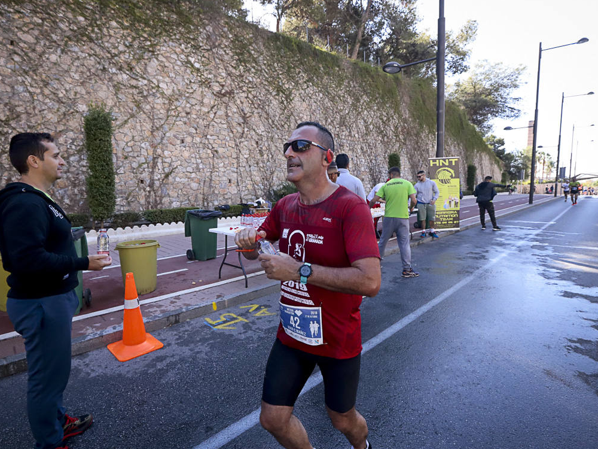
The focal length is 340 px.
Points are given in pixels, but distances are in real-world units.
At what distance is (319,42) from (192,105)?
19.1 metres

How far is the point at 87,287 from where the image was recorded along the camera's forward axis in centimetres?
599

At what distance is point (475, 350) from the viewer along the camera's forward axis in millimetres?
4061

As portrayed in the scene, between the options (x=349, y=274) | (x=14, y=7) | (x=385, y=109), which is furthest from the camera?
(x=385, y=109)

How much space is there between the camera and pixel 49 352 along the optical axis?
2.11 m

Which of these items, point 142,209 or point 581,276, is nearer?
point 581,276

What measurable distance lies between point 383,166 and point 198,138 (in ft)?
56.2

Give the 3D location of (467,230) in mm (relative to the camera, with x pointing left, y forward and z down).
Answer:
(-6807, 14354, 235)

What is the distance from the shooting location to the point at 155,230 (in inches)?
469

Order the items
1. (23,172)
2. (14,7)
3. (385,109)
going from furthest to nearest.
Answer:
(385,109)
(14,7)
(23,172)

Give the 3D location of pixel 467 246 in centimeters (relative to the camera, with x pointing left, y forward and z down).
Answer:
(-503, 1061, 68)

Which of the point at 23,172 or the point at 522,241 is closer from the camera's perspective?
the point at 23,172

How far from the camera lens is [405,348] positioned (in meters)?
4.07

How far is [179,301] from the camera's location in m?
5.20

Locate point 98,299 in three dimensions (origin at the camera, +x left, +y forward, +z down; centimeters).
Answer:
(324, 529, 122)

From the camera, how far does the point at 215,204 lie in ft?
50.4

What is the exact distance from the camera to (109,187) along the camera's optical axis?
11.2m

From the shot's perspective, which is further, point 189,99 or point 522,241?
point 189,99

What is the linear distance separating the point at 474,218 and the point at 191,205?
13909 mm

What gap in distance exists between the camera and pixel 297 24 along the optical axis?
2852cm

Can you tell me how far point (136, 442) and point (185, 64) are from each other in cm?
1504

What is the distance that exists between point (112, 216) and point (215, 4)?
36.8 ft

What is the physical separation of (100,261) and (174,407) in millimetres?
1457
